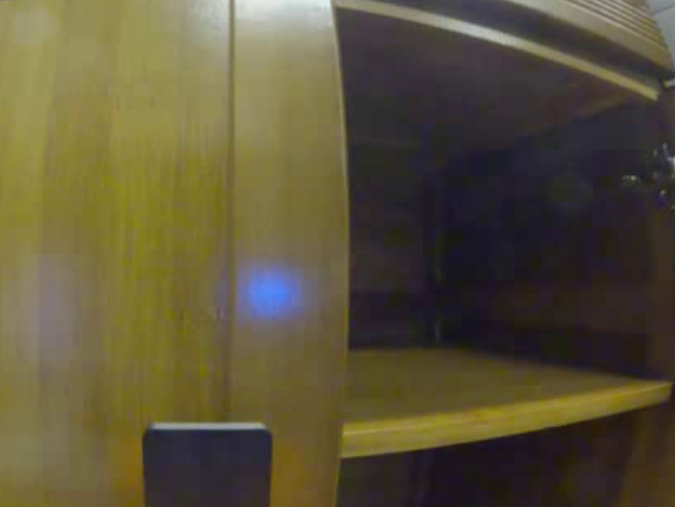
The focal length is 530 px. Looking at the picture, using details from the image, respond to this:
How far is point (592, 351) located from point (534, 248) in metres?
0.128

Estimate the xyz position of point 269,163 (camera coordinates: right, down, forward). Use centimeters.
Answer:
(-2.2, -3.5, 17.5)

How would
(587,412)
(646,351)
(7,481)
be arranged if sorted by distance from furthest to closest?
(646,351) → (587,412) → (7,481)

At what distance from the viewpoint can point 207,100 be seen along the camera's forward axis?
0.176m

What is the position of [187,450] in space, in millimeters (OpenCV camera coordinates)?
(-37, 59, 124)

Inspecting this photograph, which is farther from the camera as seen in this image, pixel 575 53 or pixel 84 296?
pixel 575 53

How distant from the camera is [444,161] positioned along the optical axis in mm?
622

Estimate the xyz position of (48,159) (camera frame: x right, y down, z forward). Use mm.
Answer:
(-97, -39, 158)

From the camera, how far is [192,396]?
0.166 meters

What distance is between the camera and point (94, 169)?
16.2 centimetres

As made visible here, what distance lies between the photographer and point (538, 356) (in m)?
0.451

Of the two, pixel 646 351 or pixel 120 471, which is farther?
pixel 646 351

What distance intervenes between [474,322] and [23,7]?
1.734ft

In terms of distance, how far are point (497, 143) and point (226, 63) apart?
400 mm

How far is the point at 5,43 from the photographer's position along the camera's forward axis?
0.505 feet

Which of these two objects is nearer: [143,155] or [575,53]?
[143,155]

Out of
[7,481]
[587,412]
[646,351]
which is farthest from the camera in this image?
[646,351]

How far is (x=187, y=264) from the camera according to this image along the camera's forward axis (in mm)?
169

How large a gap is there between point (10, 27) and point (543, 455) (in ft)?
1.732

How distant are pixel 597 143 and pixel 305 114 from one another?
324 millimetres

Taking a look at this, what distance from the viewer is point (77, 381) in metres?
0.156

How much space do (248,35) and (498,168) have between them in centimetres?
41.4

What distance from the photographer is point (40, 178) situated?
0.513ft
